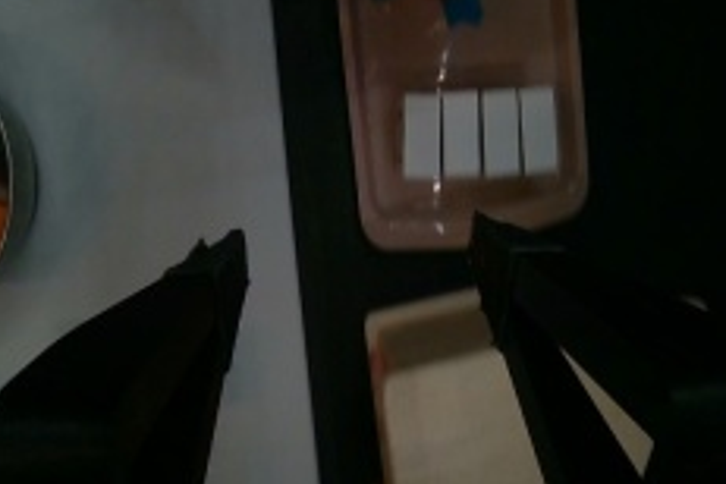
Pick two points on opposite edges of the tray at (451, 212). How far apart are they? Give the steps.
Real span ≈ 16.6 cm
Edges: (340, 26), (575, 6)
Span in the image = √((575 − 340)² + (26 − 6)²) = 236 px
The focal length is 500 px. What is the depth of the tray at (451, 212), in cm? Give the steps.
Distance = focal length × real span / span in the image = 500 × 16.6 / 236 = 35.2 cm
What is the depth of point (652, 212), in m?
0.34
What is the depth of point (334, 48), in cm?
34.5
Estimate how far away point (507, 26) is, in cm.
34.6
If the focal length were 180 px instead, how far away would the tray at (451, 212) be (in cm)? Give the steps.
Distance = focal length × real span / span in the image = 180 × 16.6 / 236 = 12.7 cm
